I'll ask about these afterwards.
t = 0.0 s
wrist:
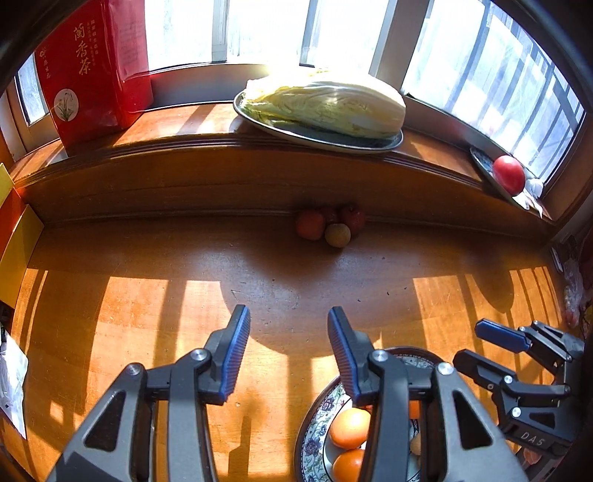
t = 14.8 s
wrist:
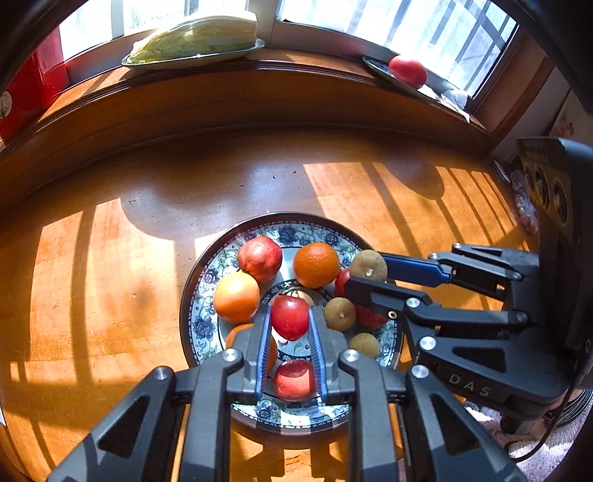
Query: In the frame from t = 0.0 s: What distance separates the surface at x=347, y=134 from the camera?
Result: 17.9cm
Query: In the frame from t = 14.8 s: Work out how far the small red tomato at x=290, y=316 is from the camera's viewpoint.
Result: 11.1cm
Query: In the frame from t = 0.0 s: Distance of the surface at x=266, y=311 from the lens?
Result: 19.8cm
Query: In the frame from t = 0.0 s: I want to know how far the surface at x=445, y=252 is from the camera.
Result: 26.8cm
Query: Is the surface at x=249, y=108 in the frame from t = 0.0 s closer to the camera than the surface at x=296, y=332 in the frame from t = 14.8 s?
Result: no
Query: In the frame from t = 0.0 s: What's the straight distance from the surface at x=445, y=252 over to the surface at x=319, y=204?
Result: 19.8cm
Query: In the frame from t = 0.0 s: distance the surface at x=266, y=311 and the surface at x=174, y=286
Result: 9.2cm
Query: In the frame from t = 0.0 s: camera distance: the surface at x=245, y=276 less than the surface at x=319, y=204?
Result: yes
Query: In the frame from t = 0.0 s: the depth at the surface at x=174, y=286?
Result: 19.9cm
